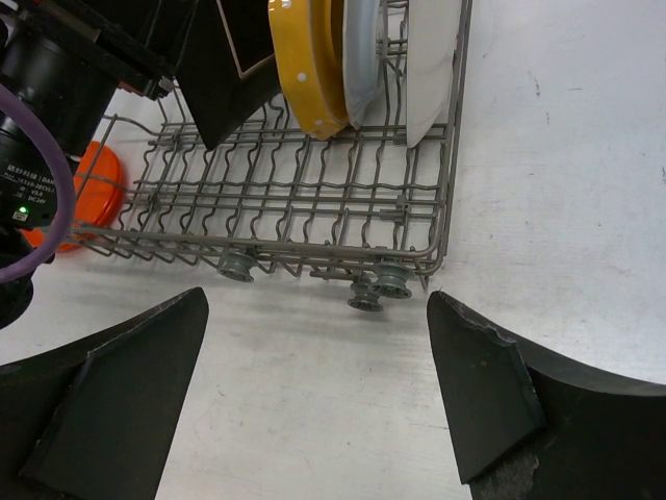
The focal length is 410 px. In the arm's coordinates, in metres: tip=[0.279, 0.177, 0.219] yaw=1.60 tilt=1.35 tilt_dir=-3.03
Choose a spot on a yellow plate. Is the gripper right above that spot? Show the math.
Yellow plate: at (306, 26)
Going straight down, the gripper lands at: (406, 382)
Gap right in the picture: about -0.030 m
Gap up in the picture: about 0.222 m
Picture right, in the arm's axes = (cos(yaw), sin(yaw)) = (cos(1.60), sin(1.60)) = (-0.029, 1.000)
Picture up, in the arm's axes = (-sin(yaw), cos(yaw)) = (-1.000, -0.029)
Move = gap right * picture right + gap up * picture up = -0.030 * (-0.029, 1.000) + 0.222 * (-1.000, -0.029) = (-0.221, -0.036) m
Goal = tip + move = (0.279, 0.177) + (-0.221, -0.036) = (0.058, 0.141) m
Distance to move = sqrt((-0.221)^2 + (-0.036)^2) = 0.224 m
Lined up (within 0.02 m)? 0.224 >= 0.02, so no
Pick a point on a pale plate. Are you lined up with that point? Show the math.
Pale plate: at (433, 21)
Going straight down, the gripper lands at: (406, 382)
Gap right in the picture: about 0.057 m
Gap up in the picture: about 0.209 m
Picture right, in the arm's axes = (cos(yaw), sin(yaw)) = (cos(1.60), sin(1.60)) = (-0.029, 1.000)
Picture up, in the arm's axes = (-sin(yaw), cos(yaw)) = (-1.000, -0.029)
Move = gap right * picture right + gap up * picture up = 0.057 * (-0.029, 1.000) + 0.209 * (-1.000, -0.029) = (-0.211, 0.051) m
Goal = tip + move = (0.279, 0.177) + (-0.211, 0.051) = (0.068, 0.228) m
Distance to move = sqrt((-0.211)^2 + 0.051^2) = 0.217 m
Lined up (within 0.02 m)? 0.217 >= 0.02, so no
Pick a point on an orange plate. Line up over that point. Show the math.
Orange plate: at (100, 200)
Going straight down, the gripper lands at: (406, 382)
Gap right in the picture: about -0.335 m
Gap up in the picture: about 0.209 m
Picture right, in the arm's axes = (cos(yaw), sin(yaw)) = (cos(1.60), sin(1.60)) = (-0.029, 1.000)
Picture up, in the arm's axes = (-sin(yaw), cos(yaw)) = (-1.000, -0.029)
Move = gap right * picture right + gap up * picture up = -0.335 * (-0.029, 1.000) + 0.209 * (-1.000, -0.029) = (-0.199, -0.341) m
Goal = tip + move = (0.279, 0.177) + (-0.199, -0.341) = (0.080, -0.164) m
Distance to move = sqrt((-0.199)^2 + (-0.341)^2) = 0.395 m
Lined up before the move (within 0.02 m)? 0.395 >= 0.02, so no
